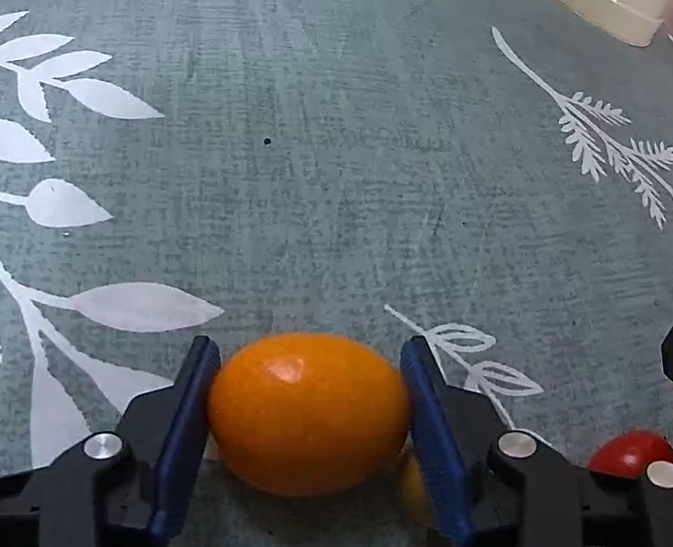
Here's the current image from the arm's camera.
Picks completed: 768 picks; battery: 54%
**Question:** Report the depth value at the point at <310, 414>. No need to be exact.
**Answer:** 10cm

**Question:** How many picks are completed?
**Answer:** 768 picks

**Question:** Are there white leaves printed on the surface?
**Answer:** Yes, white leaf prints.

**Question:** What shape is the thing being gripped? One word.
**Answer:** Oval

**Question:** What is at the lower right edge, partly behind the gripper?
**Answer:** a shiny red round object

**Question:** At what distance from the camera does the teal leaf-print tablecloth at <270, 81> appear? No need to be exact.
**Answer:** 19cm

